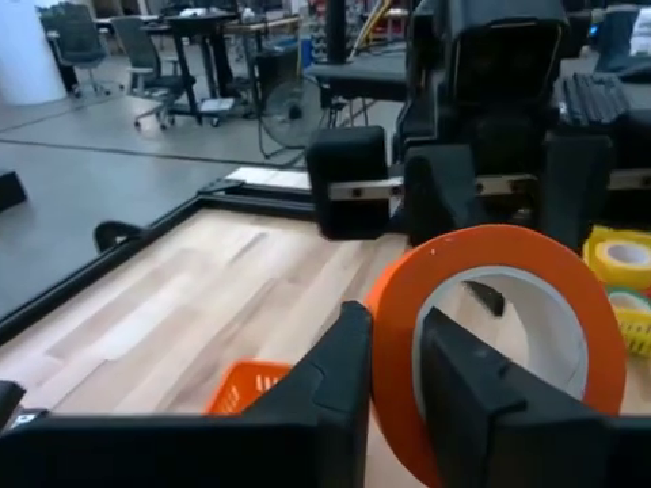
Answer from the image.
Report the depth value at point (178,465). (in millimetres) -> 37 millimetres or so.
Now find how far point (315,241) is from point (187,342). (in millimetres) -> They're about 259 millimetres apart.
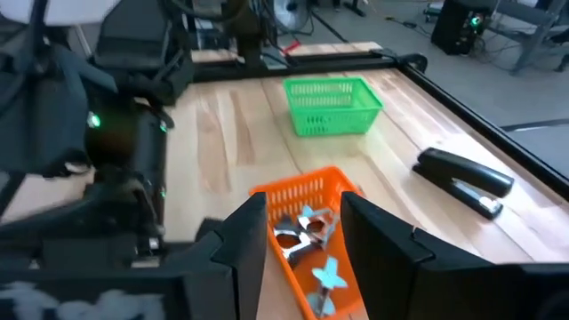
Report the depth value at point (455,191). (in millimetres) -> 394 millimetres or so.
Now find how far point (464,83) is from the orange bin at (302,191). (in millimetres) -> They're about 2849 millimetres apart.
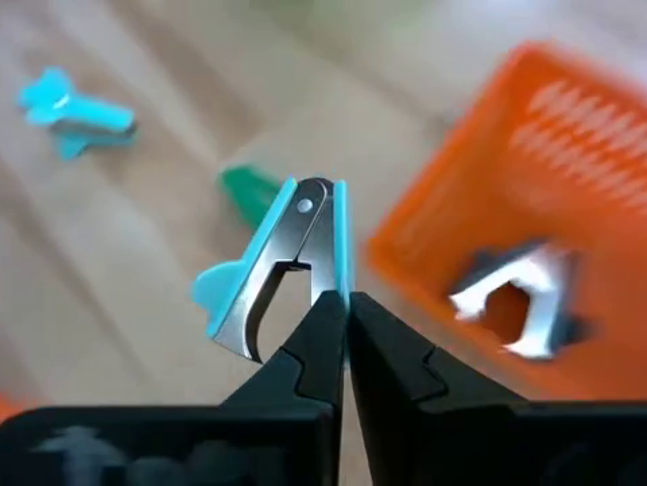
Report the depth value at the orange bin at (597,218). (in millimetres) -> 203 millimetres or so.
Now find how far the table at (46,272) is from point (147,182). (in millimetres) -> They're about 72 millimetres apart.
